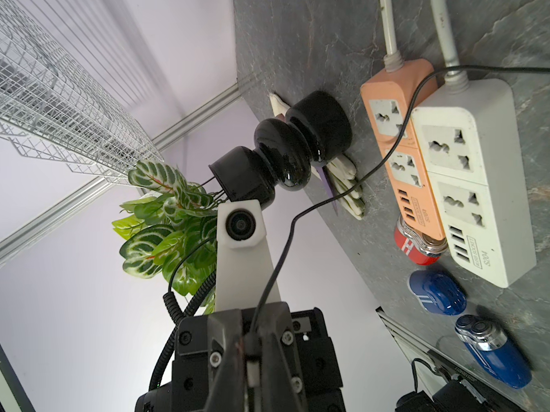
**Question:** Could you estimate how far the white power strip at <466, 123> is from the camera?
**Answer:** around 17.4 centimetres

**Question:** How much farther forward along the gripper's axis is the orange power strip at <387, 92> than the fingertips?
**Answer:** around 17.0 centimetres

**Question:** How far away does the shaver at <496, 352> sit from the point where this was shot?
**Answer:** around 30.1 centimetres

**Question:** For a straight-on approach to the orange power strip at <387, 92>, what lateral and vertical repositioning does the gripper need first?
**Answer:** right by 10.9 centimetres / up by 5.8 centimetres

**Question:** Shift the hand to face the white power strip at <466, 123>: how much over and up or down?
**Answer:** right by 13.6 centimetres / up by 4.8 centimetres

